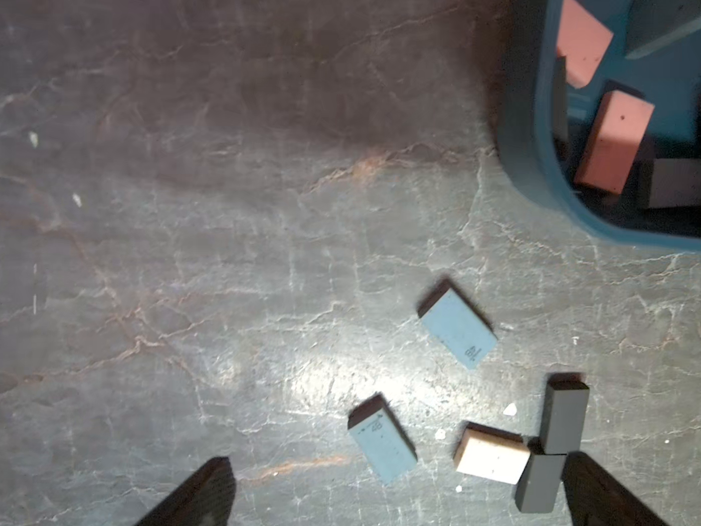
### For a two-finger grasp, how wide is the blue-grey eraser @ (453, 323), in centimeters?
Maybe 2.4 centimeters.

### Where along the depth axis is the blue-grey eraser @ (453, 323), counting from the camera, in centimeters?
That's 19.3 centimeters.

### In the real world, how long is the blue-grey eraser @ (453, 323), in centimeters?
close to 4.4 centimeters

